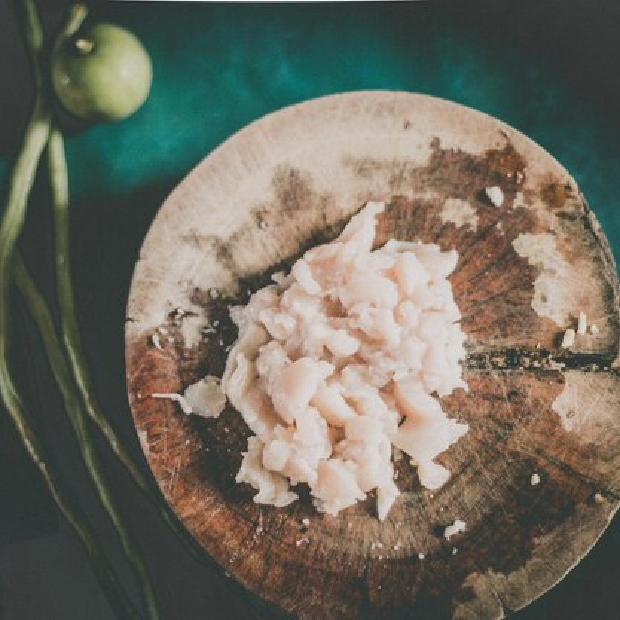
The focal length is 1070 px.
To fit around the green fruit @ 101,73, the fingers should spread 5.0 centimetres.
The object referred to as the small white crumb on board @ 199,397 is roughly 3.6 centimetres long.
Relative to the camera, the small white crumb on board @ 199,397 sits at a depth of 50.9 centimetres.
